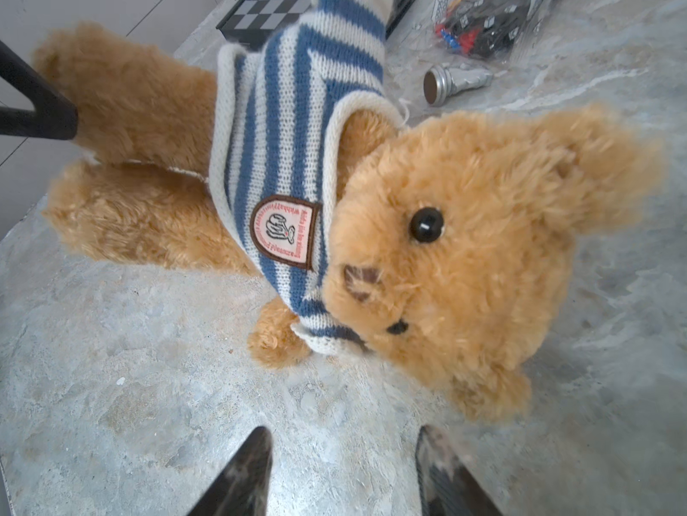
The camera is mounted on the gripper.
how far apart the spot at <174, 182> and the blue-and-white striped shirt at <289, 133>
(in millimetres)
Answer:
85
how far apart the spot at <561, 483> and the spot at <338, 323>
(in millimetres)
Answer:
132
how far apart the spot at <6, 168> and the spot at <193, 324>
(in millimetres)
Answer:
519
how far apart the spot at <42, 317> and the spot at <68, 286>
(in millimetres)
Answer:
43
